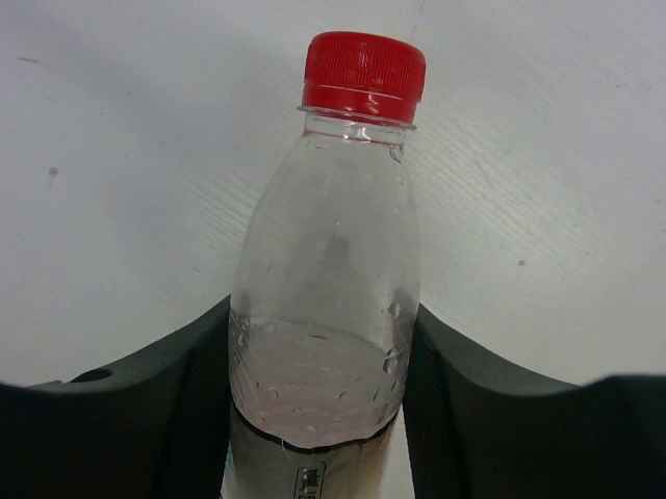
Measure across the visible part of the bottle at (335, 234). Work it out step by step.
Actual span ≈ 10.4 cm
Edge pixels: (299, 448), (370, 35)
Span in pixels = √((370 - 299)² + (448 - 35)²) = 419 px
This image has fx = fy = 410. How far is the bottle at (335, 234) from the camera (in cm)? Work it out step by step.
Depth = focal length · actual span / span in pixels = 410 · 10.4 / 419 = 10.2 cm
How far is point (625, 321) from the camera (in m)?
0.191
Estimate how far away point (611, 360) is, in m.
0.196
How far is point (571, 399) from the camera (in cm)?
4.0
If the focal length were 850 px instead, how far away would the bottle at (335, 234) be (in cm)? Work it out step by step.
Depth = focal length · actual span / span in pixels = 850 · 10.4 / 419 = 21.1 cm
